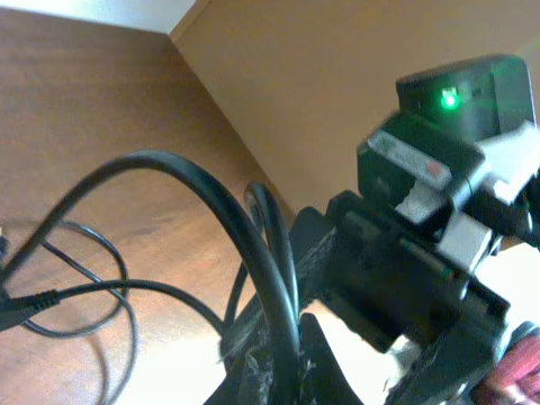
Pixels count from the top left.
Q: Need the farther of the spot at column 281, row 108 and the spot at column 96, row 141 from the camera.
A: the spot at column 281, row 108
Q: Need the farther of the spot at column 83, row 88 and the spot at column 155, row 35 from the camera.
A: the spot at column 155, row 35
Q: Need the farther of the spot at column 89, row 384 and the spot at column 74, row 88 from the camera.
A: the spot at column 74, row 88
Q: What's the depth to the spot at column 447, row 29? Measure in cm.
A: 68.9 cm
